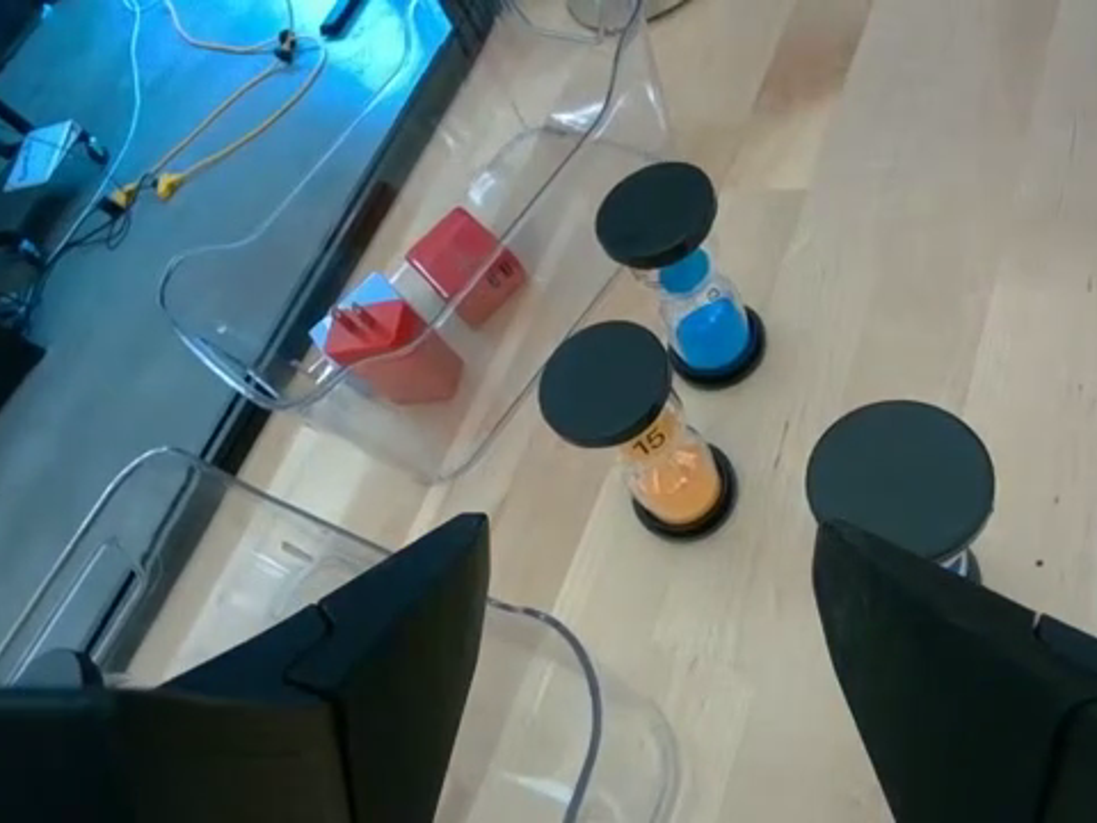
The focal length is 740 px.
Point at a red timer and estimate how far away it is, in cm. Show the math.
Location: (449, 254)
Endpoints: (438, 294), (495, 238)
Apparent size = √((495 − 438)² + (294 − 238)²) = 80 px
Actual size ≈ 4.5 cm
Distance from the camera = focal length × actual size / apparent size = 740 × 4.5 / 80 = 41.6 cm
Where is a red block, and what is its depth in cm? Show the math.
Location: (378, 330)
Endpoints: (343, 309), (451, 397)
Apparent size = √((451 − 343)² + (397 − 309)²) = 139 px
Actual size ≈ 7.3 cm
Distance from the camera = focal length × actual size / apparent size = 740 × 7.3 / 139 = 38.9 cm
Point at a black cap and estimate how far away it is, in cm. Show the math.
Location: (657, 209)
Endpoints: (601, 244), (713, 188)
Apparent size = √((713 − 601)² + (244 − 188)²) = 125 px
Actual size ≈ 4.6 cm
Distance from the camera = focal length × actual size / apparent size = 740 × 4.6 / 125 = 27.2 cm
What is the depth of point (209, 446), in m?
0.455
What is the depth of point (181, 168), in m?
2.638
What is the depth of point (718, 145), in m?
0.419
